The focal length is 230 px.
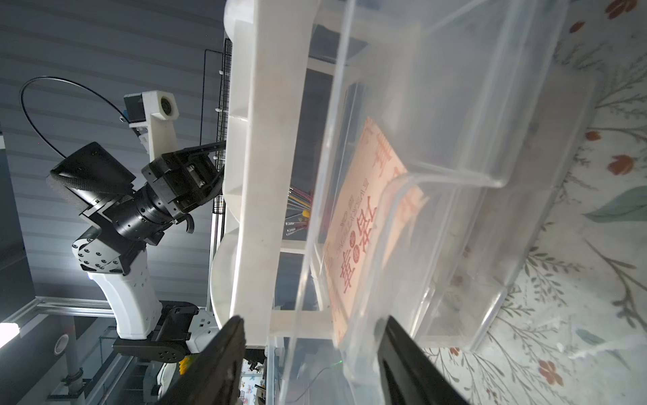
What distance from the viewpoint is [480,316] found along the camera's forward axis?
213 mm

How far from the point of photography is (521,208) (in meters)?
0.189

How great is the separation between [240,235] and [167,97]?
0.863 ft

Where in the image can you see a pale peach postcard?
(364, 225)

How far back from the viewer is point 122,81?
568mm

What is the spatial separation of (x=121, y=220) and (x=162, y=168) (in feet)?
0.334

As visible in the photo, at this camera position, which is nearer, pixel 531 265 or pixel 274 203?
pixel 274 203

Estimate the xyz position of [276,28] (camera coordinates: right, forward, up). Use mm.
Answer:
(-15, 91, 64)

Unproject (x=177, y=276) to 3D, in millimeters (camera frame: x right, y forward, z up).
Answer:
(-423, 702, -222)

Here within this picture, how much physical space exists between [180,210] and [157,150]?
3.04 inches

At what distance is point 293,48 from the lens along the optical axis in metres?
0.094

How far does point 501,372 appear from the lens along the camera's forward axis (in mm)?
190

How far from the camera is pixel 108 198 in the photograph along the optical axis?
11.26 inches

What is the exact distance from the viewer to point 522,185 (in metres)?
0.191

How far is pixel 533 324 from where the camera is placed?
0.172 metres

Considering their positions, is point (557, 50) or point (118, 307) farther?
point (118, 307)

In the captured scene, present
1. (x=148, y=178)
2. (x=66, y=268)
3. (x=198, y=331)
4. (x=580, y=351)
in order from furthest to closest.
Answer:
1. (x=66, y=268)
2. (x=198, y=331)
3. (x=148, y=178)
4. (x=580, y=351)

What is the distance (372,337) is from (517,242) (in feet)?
0.587
